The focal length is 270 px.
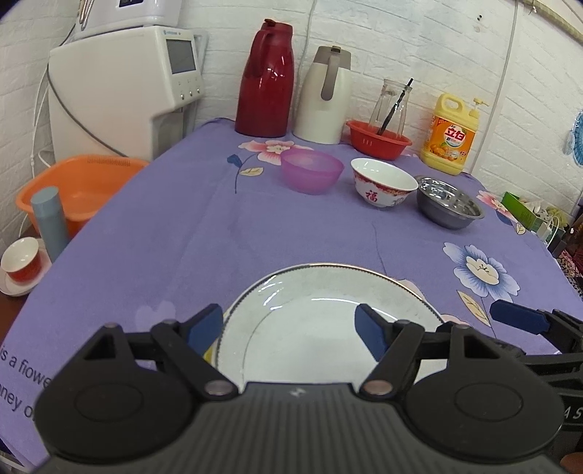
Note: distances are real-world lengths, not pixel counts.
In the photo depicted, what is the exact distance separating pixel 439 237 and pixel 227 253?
0.313 m

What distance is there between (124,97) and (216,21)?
35.4 cm

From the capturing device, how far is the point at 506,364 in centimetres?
5.7

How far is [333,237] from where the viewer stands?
32.6cm

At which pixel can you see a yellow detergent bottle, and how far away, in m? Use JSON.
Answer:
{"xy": [452, 135], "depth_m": 0.659}

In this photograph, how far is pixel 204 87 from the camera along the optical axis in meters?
0.687

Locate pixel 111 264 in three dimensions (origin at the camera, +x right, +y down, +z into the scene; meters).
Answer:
(-0.185, 0.021, 0.217)

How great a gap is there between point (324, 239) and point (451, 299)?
16.7 cm

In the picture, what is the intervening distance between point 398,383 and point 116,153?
770 millimetres

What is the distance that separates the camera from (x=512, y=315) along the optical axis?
0.166 meters

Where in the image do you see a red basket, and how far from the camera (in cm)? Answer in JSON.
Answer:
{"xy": [379, 139], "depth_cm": 61.2}

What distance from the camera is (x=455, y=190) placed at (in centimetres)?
45.5

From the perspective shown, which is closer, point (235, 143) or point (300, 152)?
point (300, 152)

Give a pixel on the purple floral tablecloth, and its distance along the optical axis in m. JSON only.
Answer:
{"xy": [204, 233], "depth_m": 0.284}

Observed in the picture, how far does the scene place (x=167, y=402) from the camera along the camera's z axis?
4.9 centimetres

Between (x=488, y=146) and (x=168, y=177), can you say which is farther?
(x=488, y=146)

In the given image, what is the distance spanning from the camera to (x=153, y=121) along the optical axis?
53.8cm

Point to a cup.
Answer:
(22, 261)

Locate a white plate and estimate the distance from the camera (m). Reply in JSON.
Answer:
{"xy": [313, 328], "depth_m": 0.192}

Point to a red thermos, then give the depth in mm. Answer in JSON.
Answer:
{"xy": [266, 80], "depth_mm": 558}

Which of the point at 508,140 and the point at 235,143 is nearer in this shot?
the point at 235,143

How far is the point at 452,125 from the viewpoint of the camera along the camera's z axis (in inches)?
25.34

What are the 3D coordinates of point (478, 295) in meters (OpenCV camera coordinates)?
(0.226, 0.068, 0.287)
